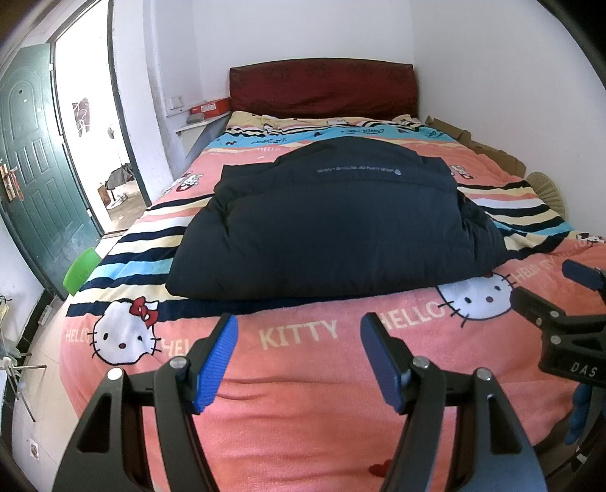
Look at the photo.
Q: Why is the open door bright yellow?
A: The open door is dark green, not yellow.
Q: What's the extra depth of the spot at pixel x=389, y=77 beyond the spot at pixel x=152, y=421, in m? Just the number.
A: 1.077
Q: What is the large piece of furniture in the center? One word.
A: Bed
Q: From the camera's point of view, is the spot at pixel x=147, y=92 or the spot at pixel x=439, y=212 farther away?
A: spot at pixel x=147, y=92
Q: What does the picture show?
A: A dark puffer jacket lies folded on a bed with a pink, striped Hello Kitty cover, with black gripper fingers in the foreground and an open door on the left.
Q: Find the distance between the coat seen at x=333, y=231 and the dark red headboard seen at x=322, y=88. (in m) Just the number.
A: 1.577
Q: Please identify which of the coat seen at x=333, y=231 and the dark red headboard seen at x=322, y=88 is nearest the camera.
A: coat
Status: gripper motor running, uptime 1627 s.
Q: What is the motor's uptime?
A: 1627 s
